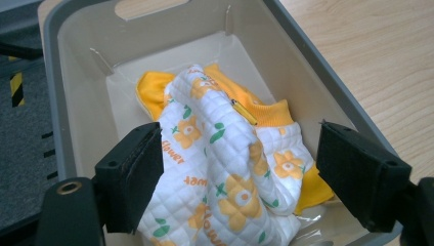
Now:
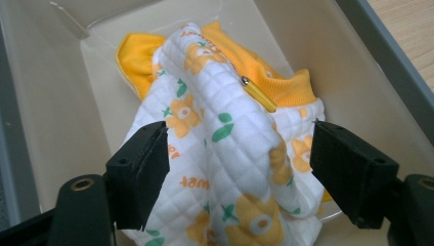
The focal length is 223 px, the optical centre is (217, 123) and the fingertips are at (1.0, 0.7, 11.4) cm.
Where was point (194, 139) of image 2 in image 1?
[196, 149]
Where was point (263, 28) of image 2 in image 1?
[253, 69]
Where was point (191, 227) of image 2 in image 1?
[192, 217]
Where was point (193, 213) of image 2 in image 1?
[194, 205]
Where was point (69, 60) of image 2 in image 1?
[98, 91]
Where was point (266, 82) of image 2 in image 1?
[253, 107]
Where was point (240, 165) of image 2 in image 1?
[229, 155]
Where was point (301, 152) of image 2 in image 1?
[281, 162]
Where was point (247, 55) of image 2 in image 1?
[238, 88]
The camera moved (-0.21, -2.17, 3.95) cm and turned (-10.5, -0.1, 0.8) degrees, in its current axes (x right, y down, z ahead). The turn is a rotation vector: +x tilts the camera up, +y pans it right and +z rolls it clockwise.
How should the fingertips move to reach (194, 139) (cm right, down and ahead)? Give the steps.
Same point in image 1: (196, 149)
Lens distortion: small
Corrected for the turn = (196, 149) rotated by (10.5, 0.1, -0.8) degrees = (197, 108)
Disparity in y = 108 − 139 = -31 px
Pixels from centre = 108 − 123 = -15 px
Depth = (focal length × move down − pixels from centre × move ahead) / disparity = (223 × (-2.17) − (-15) × 3.95) / (-31) = (-483.91 − (-59.25)) / (-31) = -424.66 / (-31) = 13.7 cm
Right of the camera = (x − centre x) × depth / focal length = (194 − 217) × 13.7 / 223 = -1.4 cm
Down from the camera = (y − centre y) × depth / focal length = (139 − 123) × 13.7 / 223 = 1.0 cm
From the fingertips = (right, down, depth) − fingertips = (-1.4, 1.0, 13.7) − (1.0, 0.7, 11.4) = (-2.4, 0.3, 2.3) cm
Between the fingers? no
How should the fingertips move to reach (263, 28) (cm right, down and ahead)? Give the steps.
Same point in image 1: (253, 69)
Lens distortion: small
Corrected for the turn = (253, 69) rotated by (10.5, 0.1, -0.8) degrees = (255, 23)
Disparity in x = 255 − 263 = -8 px, too small to triangulate
Estimated depth ≈ 21.1 cm
Right of the camera = (x − centre x) × depth / focal length = (263 − 217) × 21.1 / 223 = 4.4 cm
Down from the camera = (y − centre y) × depth / focal length = (28 − 123) × 21.1 / 223 = -9.0 cm
From the fingertips = (right, down, depth) − fingertips = (4.4, -9.0, 21.1) − (1.0, 0.7, 11.4) = (3.4, -9.7, 9.7) cm
Between the fingers? no
